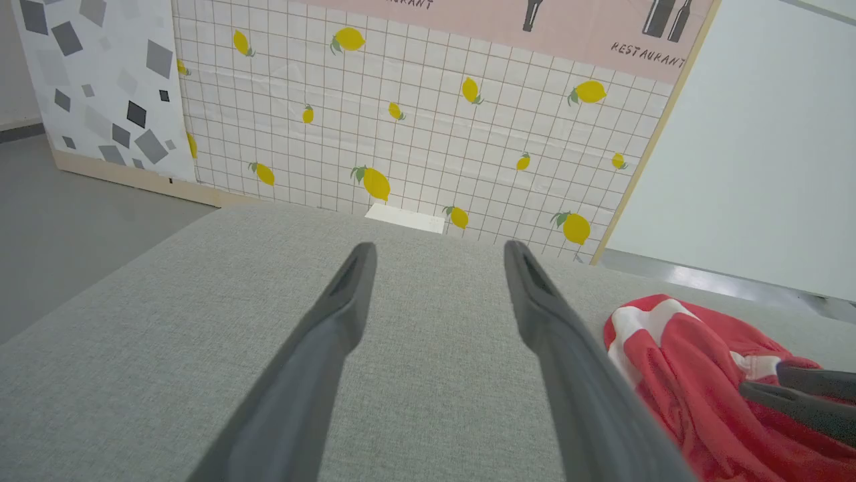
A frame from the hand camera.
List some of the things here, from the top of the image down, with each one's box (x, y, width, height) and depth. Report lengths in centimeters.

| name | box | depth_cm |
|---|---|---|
| lemon print backdrop board | [175, 0, 536, 262] | 83.4 |
| white board | [365, 203, 80, 31] | 94.9 |

